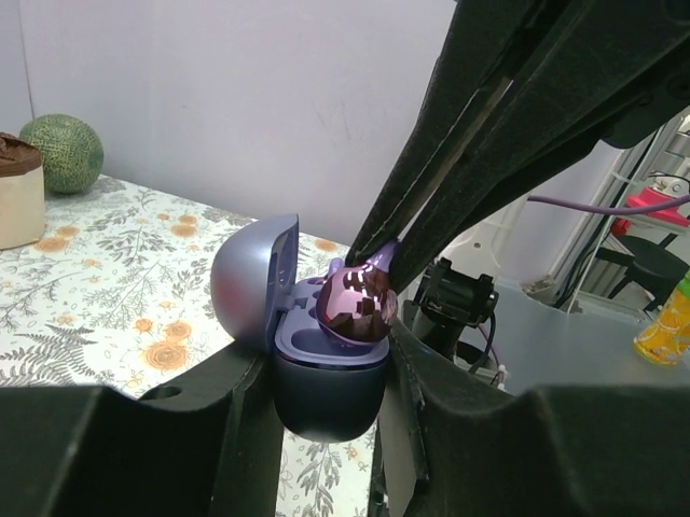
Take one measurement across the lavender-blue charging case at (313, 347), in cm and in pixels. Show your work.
Physical size ≈ 5.5 cm
Opposite edges: (240, 231), (366, 430)
Size in pixels = √((366 - 240)² + (430 - 231)²) = 236 px
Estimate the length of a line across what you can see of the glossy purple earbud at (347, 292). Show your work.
Physical size ≈ 1.8 cm
Opposite edges: (319, 292), (395, 293)
Size in pixels = √((395 - 319)² + (293 - 292)²) = 76 px
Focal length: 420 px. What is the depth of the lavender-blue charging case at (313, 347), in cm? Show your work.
Distance = focal length × physical size / size in pixels = 420 × 5.5 / 236 = 9.8 cm
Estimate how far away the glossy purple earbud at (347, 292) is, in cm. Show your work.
Distance = focal length × physical size / size in pixels = 420 × 1.8 / 76 = 9.9 cm
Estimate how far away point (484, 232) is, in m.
0.43
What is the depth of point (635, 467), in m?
0.03
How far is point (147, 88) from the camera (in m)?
0.74
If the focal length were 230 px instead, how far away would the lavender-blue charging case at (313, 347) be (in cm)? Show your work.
Distance = focal length × physical size / size in pixels = 230 × 5.5 / 236 = 5.4 cm
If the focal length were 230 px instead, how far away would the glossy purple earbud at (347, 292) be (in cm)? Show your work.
Distance = focal length × physical size / size in pixels = 230 × 1.8 / 76 = 5.4 cm
